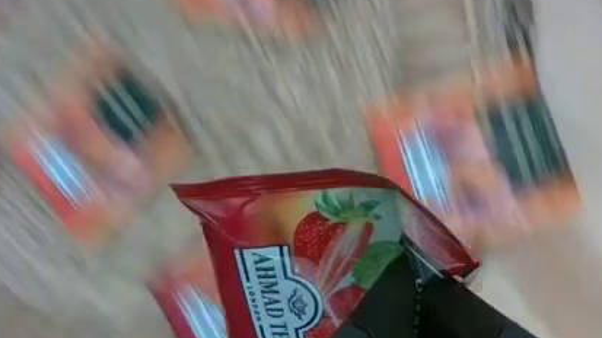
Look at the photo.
What's the 3D distance pixel (432, 61) to pixel (427, 105)?
Roughly 0.021 m.
Checking: how far is pixel (45, 63) from pixel (404, 287)?
Roughly 0.252 m.
Out of pixel (404, 287) and pixel (427, 105), which one is the farther away?
Pixel (427, 105).
What's nearer the camera in this picture, pixel (105, 156) or pixel (373, 289)?
Pixel (373, 289).
is pixel (529, 73) more distant from the lens than pixel (45, 63)
Write 1 for yes and 0 for no.
0
how far pixel (105, 156) from pixel (373, 289)
Roughly 0.198 m.
the depth at pixel (432, 61)?
Roughly 0.213 m.
